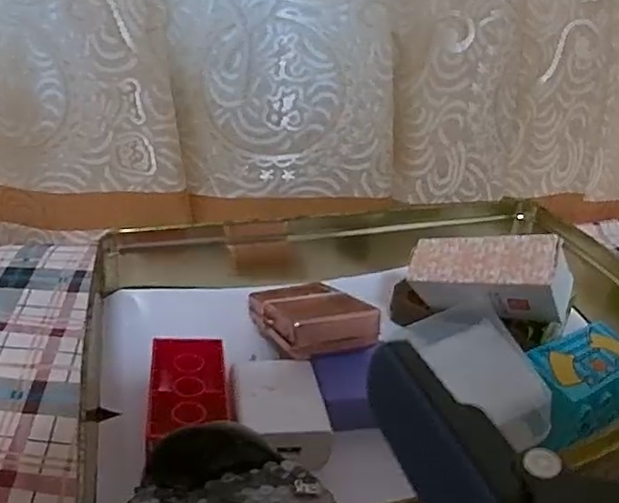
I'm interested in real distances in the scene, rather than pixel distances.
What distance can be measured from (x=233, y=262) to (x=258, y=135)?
0.321 feet

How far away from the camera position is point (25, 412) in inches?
8.88

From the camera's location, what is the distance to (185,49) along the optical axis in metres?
0.339

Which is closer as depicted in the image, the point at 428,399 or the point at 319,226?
the point at 428,399

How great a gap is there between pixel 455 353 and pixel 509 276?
42mm

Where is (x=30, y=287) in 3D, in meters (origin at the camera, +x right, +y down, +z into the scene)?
(-0.170, 0.026, 0.313)

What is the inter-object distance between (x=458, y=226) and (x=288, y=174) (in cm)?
12.3

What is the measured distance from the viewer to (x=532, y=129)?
0.406 meters

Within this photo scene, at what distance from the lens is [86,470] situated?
15.5cm

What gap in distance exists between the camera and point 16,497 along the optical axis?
18.2cm

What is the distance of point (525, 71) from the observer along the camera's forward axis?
1.248 feet

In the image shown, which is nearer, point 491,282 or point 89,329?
point 89,329

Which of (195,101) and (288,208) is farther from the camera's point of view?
(288,208)

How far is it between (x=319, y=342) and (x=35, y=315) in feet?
0.548

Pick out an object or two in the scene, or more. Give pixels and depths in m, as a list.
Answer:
- patterned box [482,261]: 0.257 m

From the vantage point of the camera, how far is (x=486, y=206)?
14.41 inches

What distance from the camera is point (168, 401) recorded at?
21.0cm

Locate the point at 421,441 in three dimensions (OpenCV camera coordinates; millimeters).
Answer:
(21, 33, 94)
